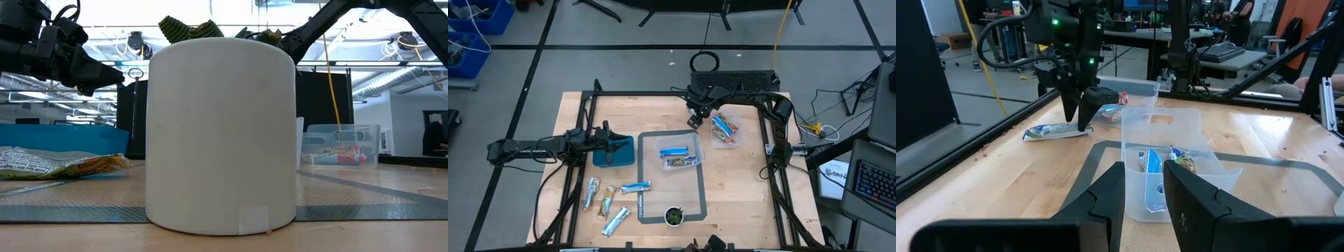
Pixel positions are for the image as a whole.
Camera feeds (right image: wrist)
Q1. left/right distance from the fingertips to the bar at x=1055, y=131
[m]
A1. 0.143 m to the left

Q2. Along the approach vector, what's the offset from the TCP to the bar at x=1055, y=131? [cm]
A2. Roughly 32.5 cm

